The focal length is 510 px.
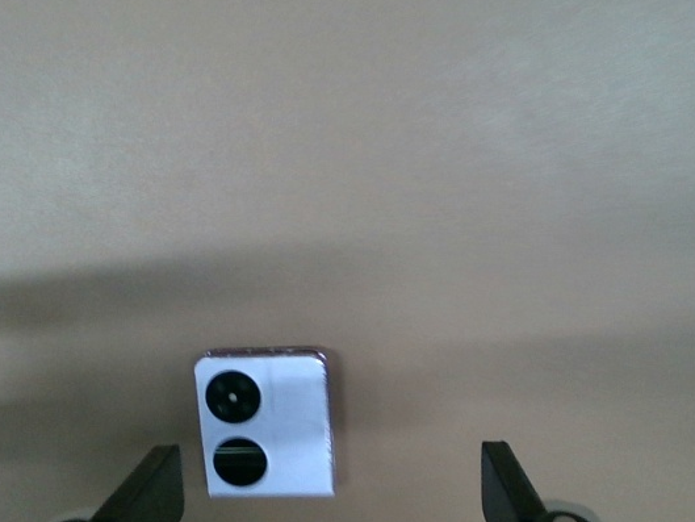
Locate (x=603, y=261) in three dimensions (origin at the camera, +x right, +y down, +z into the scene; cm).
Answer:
(13.7, 0.0, 26.6)

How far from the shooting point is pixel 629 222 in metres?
0.262

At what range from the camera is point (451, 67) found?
261 millimetres

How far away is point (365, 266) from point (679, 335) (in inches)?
6.88

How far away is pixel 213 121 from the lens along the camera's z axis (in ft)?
0.915

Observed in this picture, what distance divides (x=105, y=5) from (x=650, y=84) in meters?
0.288

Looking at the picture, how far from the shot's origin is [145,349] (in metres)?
0.302

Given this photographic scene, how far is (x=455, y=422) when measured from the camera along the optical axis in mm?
288

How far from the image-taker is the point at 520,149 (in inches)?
10.35

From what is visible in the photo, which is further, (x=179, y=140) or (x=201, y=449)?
(x=201, y=449)

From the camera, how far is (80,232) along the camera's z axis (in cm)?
29.6

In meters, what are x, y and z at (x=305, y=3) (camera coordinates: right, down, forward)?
(-0.022, -0.134, 0.265)

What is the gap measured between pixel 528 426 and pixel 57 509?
29.7 cm

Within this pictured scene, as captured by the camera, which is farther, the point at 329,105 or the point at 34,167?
the point at 34,167

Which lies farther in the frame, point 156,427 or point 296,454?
point 156,427

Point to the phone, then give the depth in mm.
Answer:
[266, 422], 282 mm

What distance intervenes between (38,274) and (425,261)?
22.5 centimetres

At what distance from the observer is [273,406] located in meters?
0.281
